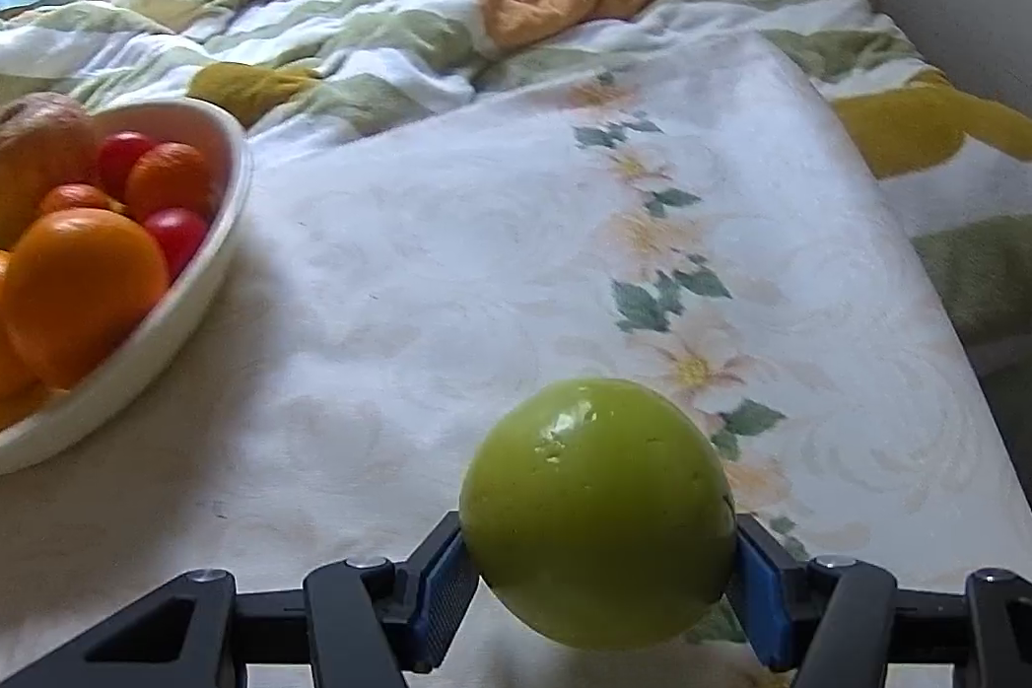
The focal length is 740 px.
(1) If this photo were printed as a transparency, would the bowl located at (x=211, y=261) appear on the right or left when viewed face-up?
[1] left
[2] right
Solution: [1]
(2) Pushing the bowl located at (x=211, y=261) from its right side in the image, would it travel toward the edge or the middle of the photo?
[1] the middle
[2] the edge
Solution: [2]
